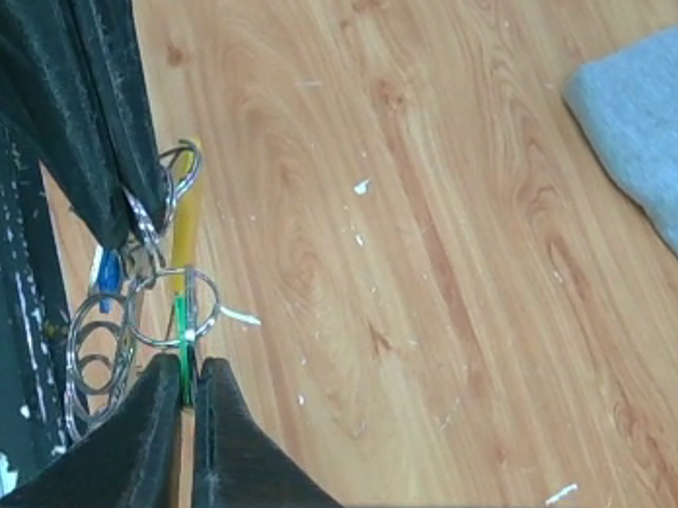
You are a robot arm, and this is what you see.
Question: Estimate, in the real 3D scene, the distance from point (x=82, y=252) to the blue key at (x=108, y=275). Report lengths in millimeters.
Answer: 367 mm.

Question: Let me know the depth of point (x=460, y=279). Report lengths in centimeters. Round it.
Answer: 57 cm.

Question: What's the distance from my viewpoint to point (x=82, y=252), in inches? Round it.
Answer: 20 in.

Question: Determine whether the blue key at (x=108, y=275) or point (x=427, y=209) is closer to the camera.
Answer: The blue key at (x=108, y=275).

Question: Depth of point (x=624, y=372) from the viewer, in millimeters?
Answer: 576 mm.

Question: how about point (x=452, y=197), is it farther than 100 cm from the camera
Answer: No.

